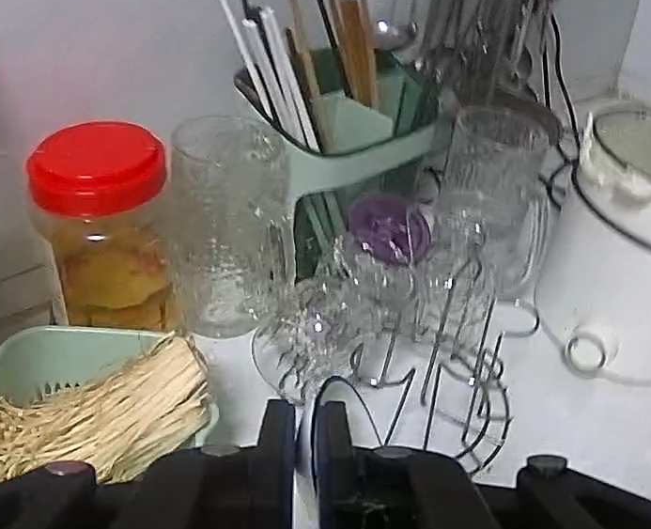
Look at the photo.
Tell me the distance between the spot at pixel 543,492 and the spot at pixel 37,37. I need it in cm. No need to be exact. About 43 cm
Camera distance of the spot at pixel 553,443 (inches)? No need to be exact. About 19 in
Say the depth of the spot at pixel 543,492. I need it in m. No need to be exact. About 0.09 m
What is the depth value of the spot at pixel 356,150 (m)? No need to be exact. About 0.52 m
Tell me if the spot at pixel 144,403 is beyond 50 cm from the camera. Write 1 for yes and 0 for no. 0
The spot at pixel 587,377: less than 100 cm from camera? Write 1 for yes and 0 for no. 1
